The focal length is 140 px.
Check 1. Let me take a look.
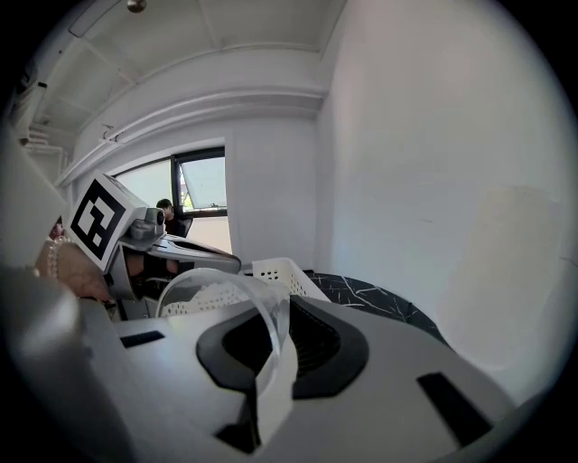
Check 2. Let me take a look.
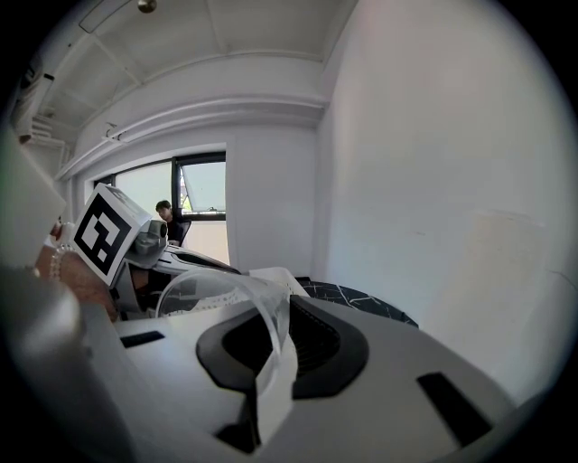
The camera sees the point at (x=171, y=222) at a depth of 151 cm.
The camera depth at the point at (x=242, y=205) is 154 cm.
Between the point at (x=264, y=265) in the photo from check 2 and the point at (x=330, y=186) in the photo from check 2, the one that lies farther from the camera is the point at (x=264, y=265) in the photo from check 2.
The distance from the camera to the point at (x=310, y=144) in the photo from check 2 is 145 cm.
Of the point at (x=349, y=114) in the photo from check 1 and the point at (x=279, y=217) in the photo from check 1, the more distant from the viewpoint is the point at (x=279, y=217) in the photo from check 1.
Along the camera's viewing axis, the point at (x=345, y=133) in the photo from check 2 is 78 cm out.
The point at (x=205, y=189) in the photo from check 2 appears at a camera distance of 172 cm.
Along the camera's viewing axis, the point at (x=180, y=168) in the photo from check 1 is 159 cm out.
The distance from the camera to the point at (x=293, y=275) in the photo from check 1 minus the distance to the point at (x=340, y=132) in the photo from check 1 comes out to -53 cm.
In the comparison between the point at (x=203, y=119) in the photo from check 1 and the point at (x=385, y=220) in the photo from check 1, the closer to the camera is the point at (x=385, y=220) in the photo from check 1.
